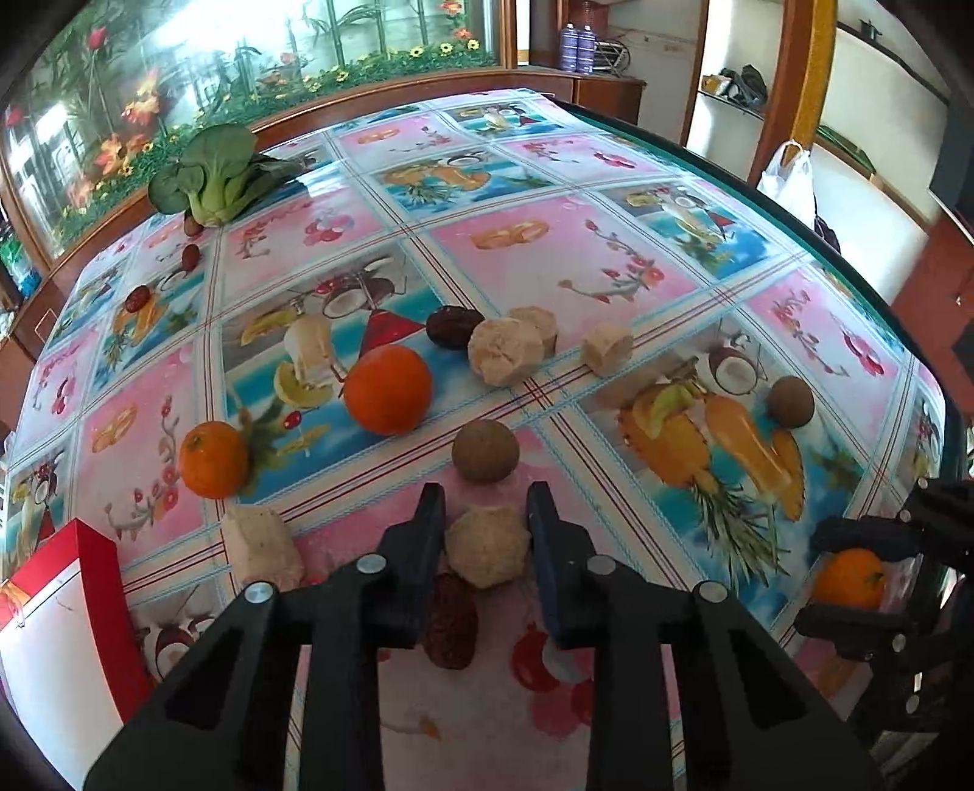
Q: Say how far the smaller orange at (x=212, y=460) is from the round brown fruit at (x=485, y=449).
A: ~103 mm
Q: Say how far the dark red date at (x=450, y=620) is from the green bok choy at (x=212, y=176).
A: ~388 mm
Q: Say how far the tablecloth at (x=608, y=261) is from the pale chunk at (x=261, y=544).
A: ~220 mm
